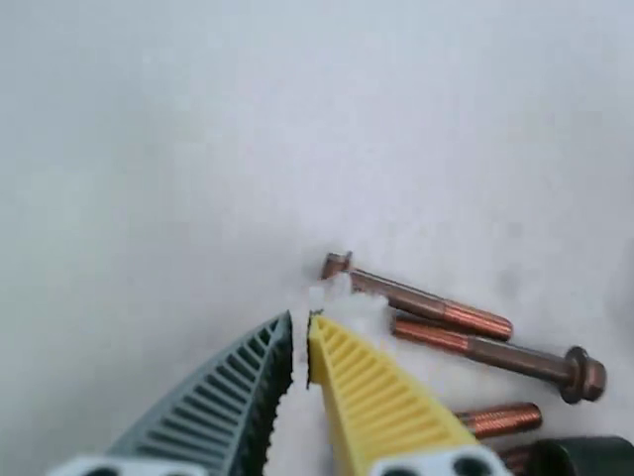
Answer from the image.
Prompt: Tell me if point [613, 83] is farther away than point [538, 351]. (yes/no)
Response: Yes.

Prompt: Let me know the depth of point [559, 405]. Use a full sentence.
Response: Point [559, 405] sits 15.8cm from the camera.

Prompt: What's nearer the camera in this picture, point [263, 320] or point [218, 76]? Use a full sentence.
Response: Looking at point [263, 320] and point [218, 76], what sits nearer the lens is point [263, 320].

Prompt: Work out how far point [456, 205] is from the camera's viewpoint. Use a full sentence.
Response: In this image, the depth of point [456, 205] is roughly 18.3cm.

